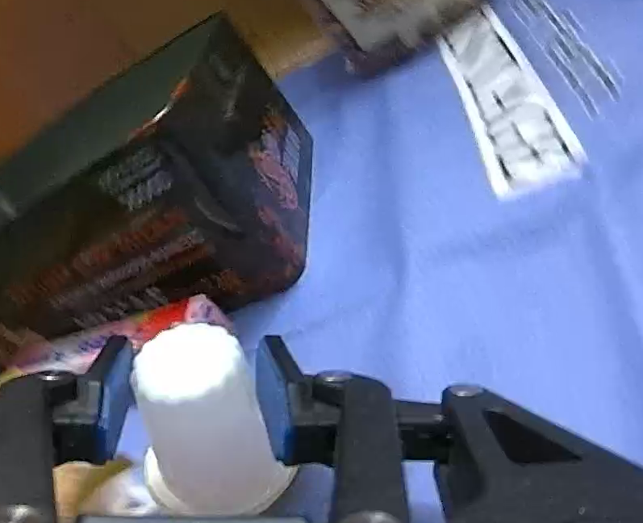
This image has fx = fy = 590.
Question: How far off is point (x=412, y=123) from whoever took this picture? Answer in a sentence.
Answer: Point (x=412, y=123) has a depth from the camera of 25.4cm.

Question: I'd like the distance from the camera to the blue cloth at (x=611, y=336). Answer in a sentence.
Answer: The camera is separated from the blue cloth at (x=611, y=336) by 13.6cm.

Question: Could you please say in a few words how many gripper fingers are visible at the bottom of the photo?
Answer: Two gripper fingers

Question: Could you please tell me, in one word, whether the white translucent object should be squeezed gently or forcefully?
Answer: Gently

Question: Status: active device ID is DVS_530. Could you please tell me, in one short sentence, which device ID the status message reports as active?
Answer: The active device ID is DVS_530.

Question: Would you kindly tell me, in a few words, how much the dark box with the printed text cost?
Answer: Sorry, I can't tell its price.

